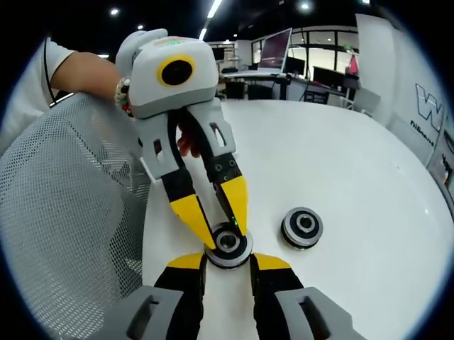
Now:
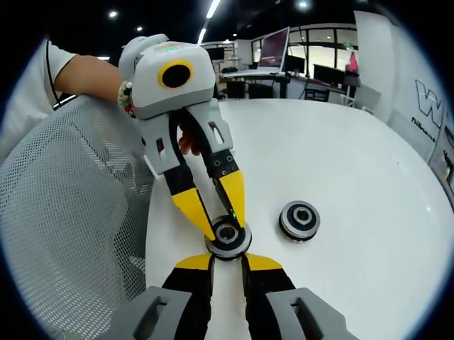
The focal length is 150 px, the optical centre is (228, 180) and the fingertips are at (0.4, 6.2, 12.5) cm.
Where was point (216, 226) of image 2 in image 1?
[216, 234]
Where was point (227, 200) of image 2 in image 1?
[228, 206]
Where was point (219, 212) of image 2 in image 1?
[220, 219]
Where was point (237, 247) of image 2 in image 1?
[239, 256]
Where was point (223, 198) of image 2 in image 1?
[224, 205]
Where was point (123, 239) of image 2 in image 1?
[119, 244]
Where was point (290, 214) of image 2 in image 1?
[293, 221]
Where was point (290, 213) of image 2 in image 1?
[293, 220]
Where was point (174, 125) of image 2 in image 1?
[173, 125]
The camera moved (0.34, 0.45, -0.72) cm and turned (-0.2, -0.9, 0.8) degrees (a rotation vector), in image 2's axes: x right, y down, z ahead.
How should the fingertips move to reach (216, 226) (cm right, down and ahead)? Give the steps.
Match in image 1: (216, 234)
Lens distortion: small
With the camera's turn undone = (216, 234) rotated by (0.2, 0.9, -0.8) degrees = (219, 233)
Disparity in y = 233 - 226 = 7 px, too small to triangulate
Depth ~ 13.2 cm
Right of the camera ~ -1.2 cm
Down from the camera ~ 4.2 cm
From the fingertips = (right, down, depth) - fingertips = (-1.2, 4.2, 13.2) - (0.4, 6.2, 12.5) = (-1.6, -2.0, 0.7) cm
Between the fingers? no
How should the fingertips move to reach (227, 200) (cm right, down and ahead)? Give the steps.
Match in image 1: (228, 206)
Lens distortion: small
With the camera's turn undone = (228, 206) rotated by (0.2, 0.9, -0.8) degrees = (231, 205)
Disparity in y = 205 - 200 = 5 px, too small to triangulate
Depth ~ 13.1 cm
Right of the camera = (x - centre x) * depth / focal length = (227 - 228) * 13.1 / 150 = -0.1 cm
Down from the camera = (y - centre y) * depth / focal length = (200 - 180) * 13.1 / 150 = 1.7 cm
From the fingertips = (right, down, depth) - fingertips = (-0.1, 1.7, 13.1) - (0.4, 6.2, 12.5) = (-0.5, -4.5, 0.6) cm
Between the fingers? no
